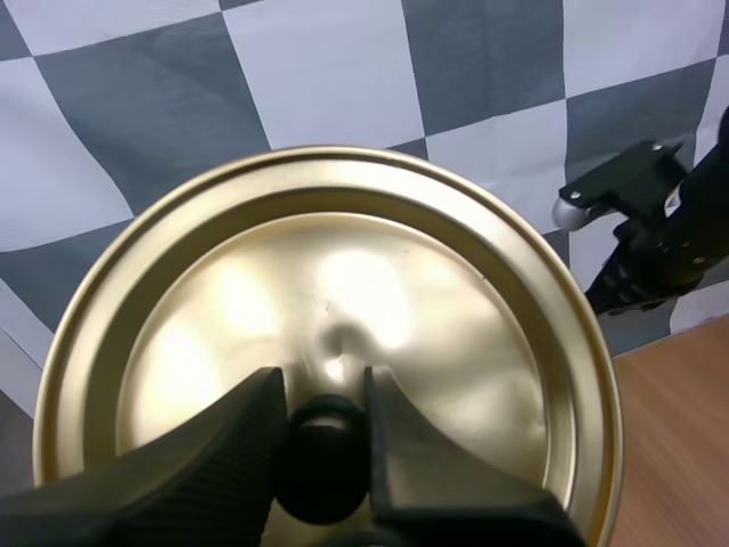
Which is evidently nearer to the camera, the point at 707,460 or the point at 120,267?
the point at 120,267

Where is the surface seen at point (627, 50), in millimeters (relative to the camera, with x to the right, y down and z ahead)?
(263, -229, 453)

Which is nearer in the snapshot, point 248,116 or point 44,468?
point 44,468

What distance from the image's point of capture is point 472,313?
0.500 feet

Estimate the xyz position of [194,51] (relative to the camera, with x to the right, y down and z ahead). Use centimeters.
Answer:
(-16.4, -20.3, 40.3)

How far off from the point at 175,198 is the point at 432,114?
14.54 inches

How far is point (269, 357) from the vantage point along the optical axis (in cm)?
14.7

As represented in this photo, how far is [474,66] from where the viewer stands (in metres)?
0.444

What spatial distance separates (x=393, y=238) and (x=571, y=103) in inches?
16.24

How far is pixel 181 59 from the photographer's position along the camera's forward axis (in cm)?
40.4

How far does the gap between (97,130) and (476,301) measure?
418 mm

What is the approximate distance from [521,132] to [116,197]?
1.409ft

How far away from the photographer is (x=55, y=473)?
0.443ft

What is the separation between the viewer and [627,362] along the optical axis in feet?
2.166

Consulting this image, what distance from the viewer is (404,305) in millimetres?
152

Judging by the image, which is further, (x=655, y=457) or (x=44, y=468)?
(x=655, y=457)

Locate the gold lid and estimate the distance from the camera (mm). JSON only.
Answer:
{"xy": [343, 296], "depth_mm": 152}

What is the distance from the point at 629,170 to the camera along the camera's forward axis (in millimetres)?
338
